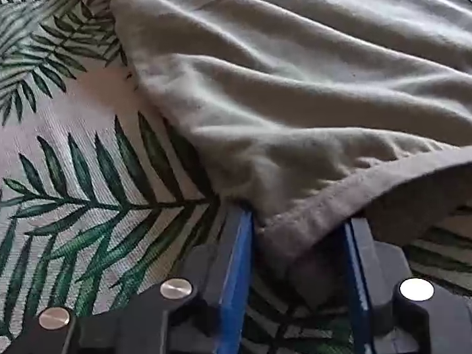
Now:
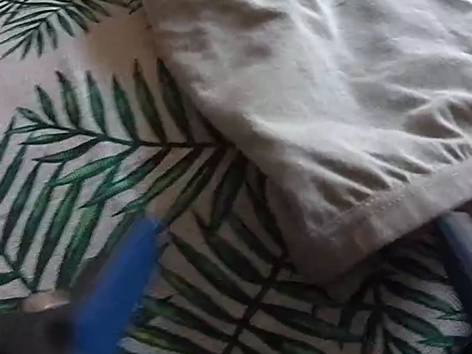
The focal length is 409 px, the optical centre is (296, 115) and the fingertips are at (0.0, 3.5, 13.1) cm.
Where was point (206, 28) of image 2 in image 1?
[184, 56]
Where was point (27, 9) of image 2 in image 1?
[3, 71]
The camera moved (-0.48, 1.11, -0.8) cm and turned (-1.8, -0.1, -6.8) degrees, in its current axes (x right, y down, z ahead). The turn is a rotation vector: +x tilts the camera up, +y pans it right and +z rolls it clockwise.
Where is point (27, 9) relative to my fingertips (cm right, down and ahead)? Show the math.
In image 1: (3, 71)
Lens distortion: too large to triangulate
Estimated depth: about 19.6 cm
Right of the camera: about -15.8 cm
Down from the camera: about -6.2 cm
Offset = (right, down, depth) - fingertips = (-15.8, -6.2, 19.6) - (0.0, 3.5, 13.1) = (-15.8, -9.7, 6.5) cm
Between the fingers? no
